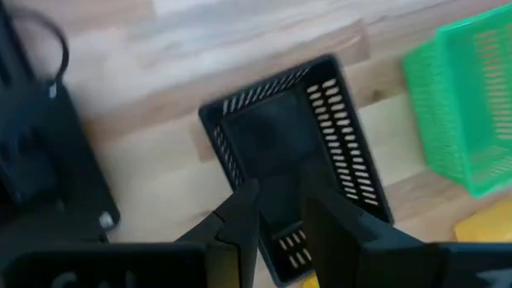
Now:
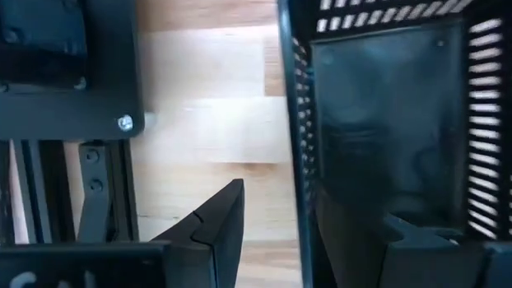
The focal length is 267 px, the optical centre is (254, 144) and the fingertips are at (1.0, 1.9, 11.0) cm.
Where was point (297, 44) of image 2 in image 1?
[214, 126]
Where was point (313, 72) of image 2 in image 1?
[227, 136]
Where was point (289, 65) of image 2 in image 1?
[214, 140]
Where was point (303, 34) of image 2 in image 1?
[216, 120]
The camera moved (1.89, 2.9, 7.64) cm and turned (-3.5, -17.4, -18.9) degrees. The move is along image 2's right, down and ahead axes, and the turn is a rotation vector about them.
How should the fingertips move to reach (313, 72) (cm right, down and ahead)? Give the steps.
In image 1: (227, 136)
Lens distortion: small
Without the rotation = (227, 136) rotated by (3.5, 17.4, 18.9) degrees = (314, 125)
Disparity in y = 125 - 72 = 53 px
Pixels from centre = 125 - 144 = -19 px
Depth = (focal length * move down - pixels from centre * move ahead) / disparity = (267 * 2.9 - (-19) * 7.64) / 53 = (774.3 - (-145.16)) / 53 = 919.46 / 53 = 17.3 cm
Right of the camera = (x - centre x) * depth / focal length = (313 - 254) * 17.3 / 267 = 3.8 cm
Down from the camera = (y - centre y) * depth / focal length = (72 - 144) * 17.3 / 267 = -4.7 cm
From the fingertips = (right, down, depth) - fingertips = (3.8, -4.7, 17.3) - (1.0, 1.9, 11.0) = (2.8, -6.6, 6.3) cm
Would closing now pinch that exact spot? no
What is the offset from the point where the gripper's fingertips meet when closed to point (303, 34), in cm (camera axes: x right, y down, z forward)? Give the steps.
In image 1: (216, 120)
Lens distortion: small
Without the rotation = (216, 120) rotated by (3.5, 17.4, 18.9) degrees = (309, 106)
Disparity in y = 106 - 34 = 72 px
Pixels from centre = 106 - 144 = -38 px
Depth = (focal length * move down - pixels from centre * move ahead) / disparity = (267 * 2.9 - (-38) * 7.64) / 72 = (774.3 - (-290.32)) / 72 = 1064.62 / 72 = 14.8 cm
Right of the camera = (x - centre x) * depth / focal length = (303 - 254) * 14.8 / 267 = 2.7 cm
Down from the camera = (y - centre y) * depth / focal length = (34 - 144) * 14.8 / 267 = -6.1 cm
From the fingertips = (right, down, depth) - fingertips = (2.7, -6.1, 14.8) - (1.0, 1.9, 11.0) = (1.7, -8.0, 3.8) cm
Would closing now pinch that exact spot? no
